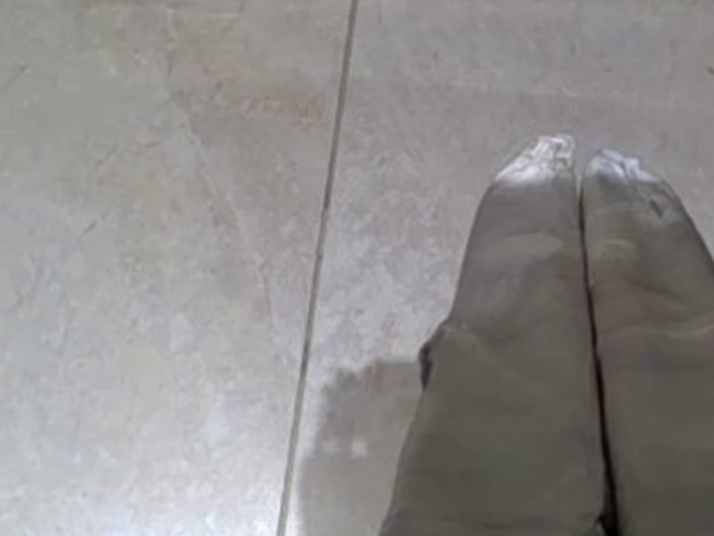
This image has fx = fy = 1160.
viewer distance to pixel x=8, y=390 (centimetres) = 67.6
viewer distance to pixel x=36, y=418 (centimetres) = 67.0
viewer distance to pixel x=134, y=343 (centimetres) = 67.6
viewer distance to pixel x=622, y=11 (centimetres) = 70.2
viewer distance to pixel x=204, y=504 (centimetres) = 65.1
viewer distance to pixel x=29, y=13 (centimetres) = 72.9
